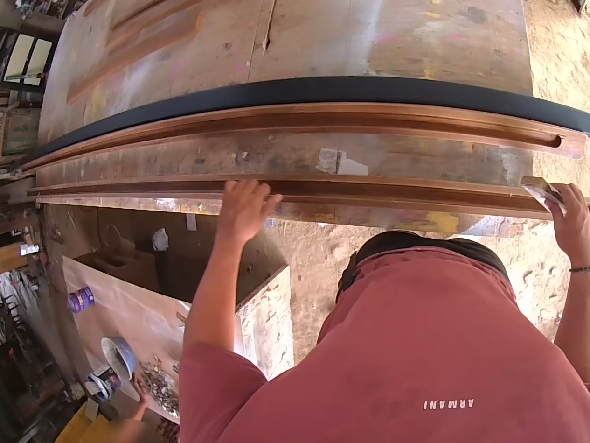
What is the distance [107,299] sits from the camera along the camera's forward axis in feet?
3.77

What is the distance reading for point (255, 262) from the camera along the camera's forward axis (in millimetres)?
1633

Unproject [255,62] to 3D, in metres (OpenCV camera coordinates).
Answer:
(-0.122, -0.399, 0.652)

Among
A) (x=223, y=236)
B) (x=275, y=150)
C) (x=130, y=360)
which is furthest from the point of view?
(x=130, y=360)

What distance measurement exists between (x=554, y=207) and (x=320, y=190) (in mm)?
476

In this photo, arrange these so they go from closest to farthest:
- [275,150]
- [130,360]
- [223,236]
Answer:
[223,236] < [275,150] < [130,360]

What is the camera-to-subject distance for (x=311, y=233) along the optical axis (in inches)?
60.27

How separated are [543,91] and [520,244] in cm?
82.5

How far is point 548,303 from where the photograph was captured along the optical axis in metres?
1.07

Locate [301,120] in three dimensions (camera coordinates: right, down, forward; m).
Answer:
(0.008, -0.226, 0.621)

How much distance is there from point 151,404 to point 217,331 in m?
1.23

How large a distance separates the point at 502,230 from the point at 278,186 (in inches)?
19.92

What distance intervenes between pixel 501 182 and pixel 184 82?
2.843ft

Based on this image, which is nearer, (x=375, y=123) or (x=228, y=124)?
(x=375, y=123)

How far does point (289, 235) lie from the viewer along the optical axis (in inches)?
61.88

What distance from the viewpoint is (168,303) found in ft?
3.47

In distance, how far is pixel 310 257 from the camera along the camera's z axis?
1.55 m

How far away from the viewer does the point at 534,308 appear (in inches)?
44.62

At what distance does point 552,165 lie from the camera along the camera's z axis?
971mm

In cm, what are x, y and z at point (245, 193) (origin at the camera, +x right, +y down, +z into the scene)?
(-10.2, -5.6, 58.2)

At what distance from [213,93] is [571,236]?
0.88m

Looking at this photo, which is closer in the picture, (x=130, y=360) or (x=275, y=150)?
(x=275, y=150)
